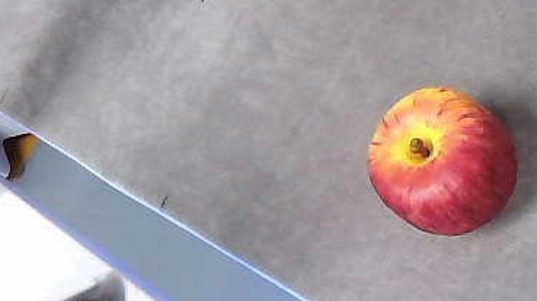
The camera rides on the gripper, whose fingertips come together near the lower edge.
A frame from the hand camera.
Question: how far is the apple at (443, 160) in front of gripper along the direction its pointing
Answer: 16.6 cm

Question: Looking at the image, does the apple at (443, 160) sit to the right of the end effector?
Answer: yes

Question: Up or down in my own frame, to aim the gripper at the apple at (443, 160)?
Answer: down

